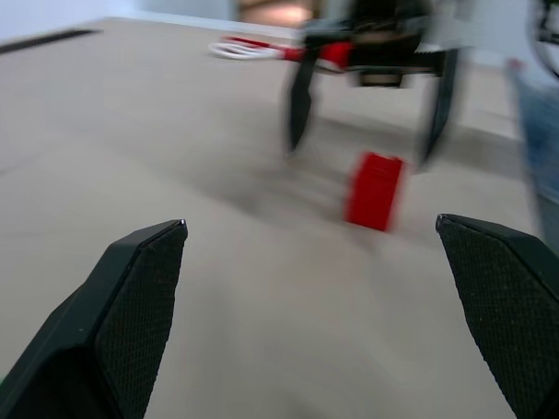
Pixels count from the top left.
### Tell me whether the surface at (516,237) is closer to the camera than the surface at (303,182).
yes

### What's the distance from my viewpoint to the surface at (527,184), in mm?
It's 285 millimeters away.

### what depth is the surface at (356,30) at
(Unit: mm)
The surface at (356,30) sits about 234 millimeters away.

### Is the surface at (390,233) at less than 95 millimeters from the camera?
no

